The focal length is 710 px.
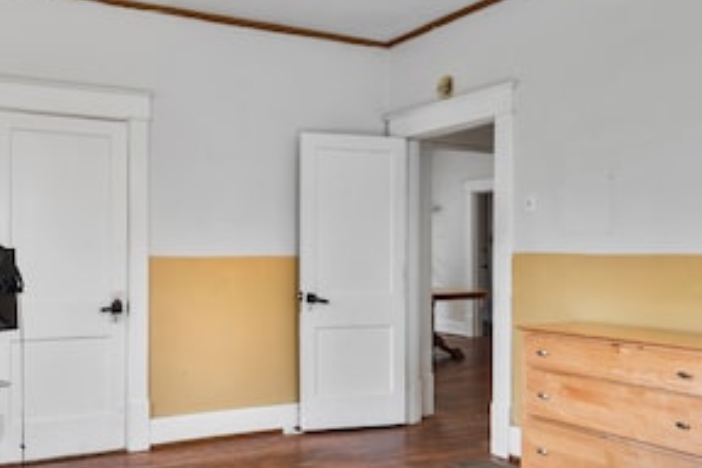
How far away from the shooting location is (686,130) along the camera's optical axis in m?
3.78

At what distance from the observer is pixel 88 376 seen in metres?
4.03

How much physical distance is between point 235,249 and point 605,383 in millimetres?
2317

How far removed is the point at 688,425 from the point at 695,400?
106 mm

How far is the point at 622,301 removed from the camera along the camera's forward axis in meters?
3.98

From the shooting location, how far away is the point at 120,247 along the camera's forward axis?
4184 millimetres

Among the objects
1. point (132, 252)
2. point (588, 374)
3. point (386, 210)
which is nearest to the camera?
point (588, 374)

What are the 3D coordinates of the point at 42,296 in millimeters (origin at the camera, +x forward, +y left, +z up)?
(3873, 1811, -365)

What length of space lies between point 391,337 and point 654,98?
88.5 inches

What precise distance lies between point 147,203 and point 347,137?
60.0 inches

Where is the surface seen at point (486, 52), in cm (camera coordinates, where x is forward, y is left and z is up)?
(471, -78, 112)

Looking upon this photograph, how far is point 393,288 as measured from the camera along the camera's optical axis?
5220 mm

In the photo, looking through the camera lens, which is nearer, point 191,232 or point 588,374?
point 588,374

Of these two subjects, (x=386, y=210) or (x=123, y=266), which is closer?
(x=123, y=266)

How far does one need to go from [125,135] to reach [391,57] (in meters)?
2.18

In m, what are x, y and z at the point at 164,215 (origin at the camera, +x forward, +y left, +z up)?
(4.39, 1.20, 0.12)

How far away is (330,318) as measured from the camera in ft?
16.3

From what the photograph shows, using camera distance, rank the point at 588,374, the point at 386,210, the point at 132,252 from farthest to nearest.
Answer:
the point at 386,210 → the point at 132,252 → the point at 588,374

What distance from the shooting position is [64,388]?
3935 mm

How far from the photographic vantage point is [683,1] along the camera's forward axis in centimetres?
378

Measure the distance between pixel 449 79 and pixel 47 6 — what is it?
103 inches

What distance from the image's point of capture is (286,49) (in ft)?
16.4

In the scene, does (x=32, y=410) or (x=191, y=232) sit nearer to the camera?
(x=32, y=410)
